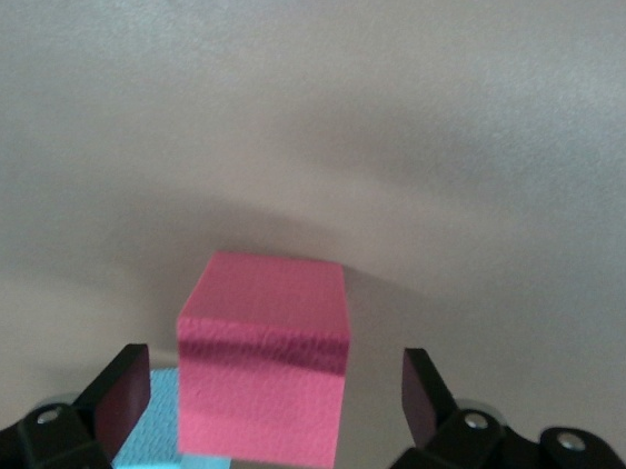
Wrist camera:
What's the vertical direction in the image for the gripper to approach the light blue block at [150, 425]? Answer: down
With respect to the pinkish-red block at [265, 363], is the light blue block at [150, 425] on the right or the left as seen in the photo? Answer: left
